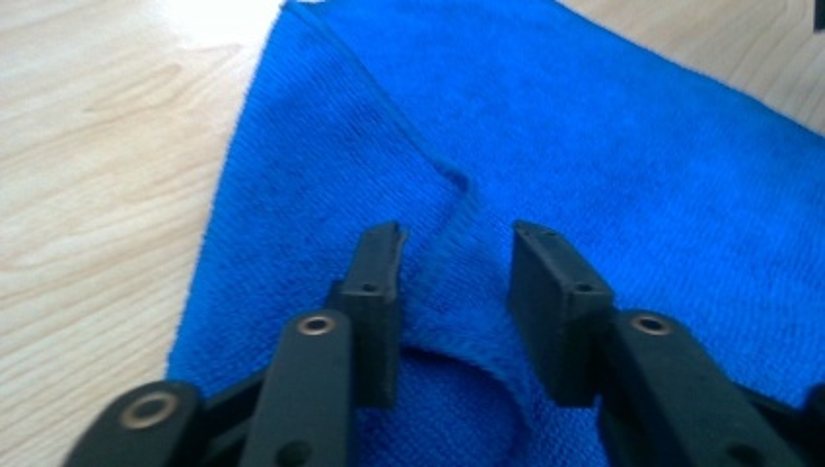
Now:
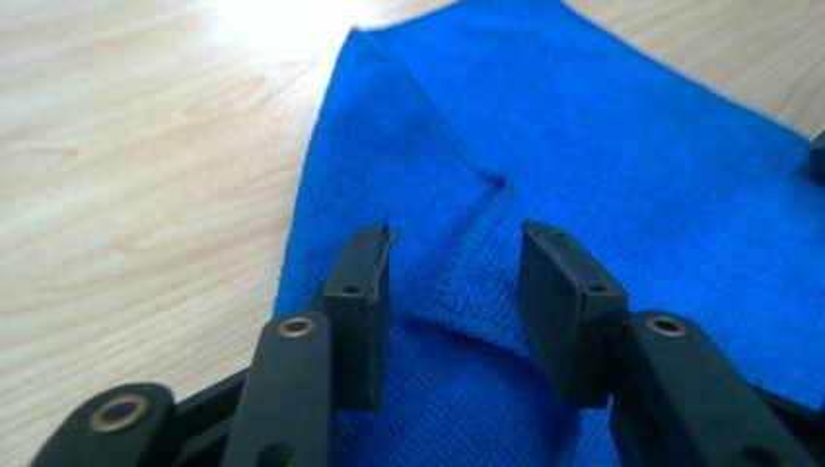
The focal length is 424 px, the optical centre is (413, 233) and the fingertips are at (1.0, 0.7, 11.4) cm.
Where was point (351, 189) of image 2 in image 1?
[287, 185]
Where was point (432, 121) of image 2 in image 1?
[383, 107]
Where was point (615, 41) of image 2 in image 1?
[564, 10]
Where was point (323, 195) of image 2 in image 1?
[255, 193]
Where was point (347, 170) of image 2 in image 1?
[283, 163]
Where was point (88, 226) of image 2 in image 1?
out of view
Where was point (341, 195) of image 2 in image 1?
[275, 192]
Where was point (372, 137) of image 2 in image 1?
[314, 125]
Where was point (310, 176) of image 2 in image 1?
[238, 171]
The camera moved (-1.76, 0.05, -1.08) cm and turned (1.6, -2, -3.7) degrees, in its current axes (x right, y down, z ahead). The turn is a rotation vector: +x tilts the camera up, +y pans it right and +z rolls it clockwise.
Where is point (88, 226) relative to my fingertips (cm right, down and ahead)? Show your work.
Same point in image 1: out of view, so can't triangulate
Depth ≈ 13.1 cm
Right of the camera ≈ -10.2 cm
Down from the camera ≈ -0.2 cm
Offset = (right, down, depth) - fingertips = (-10.2, -0.2, 13.1) - (1.0, 0.7, 11.4) = (-11.2, -0.9, 1.7) cm
Between the fingers? no
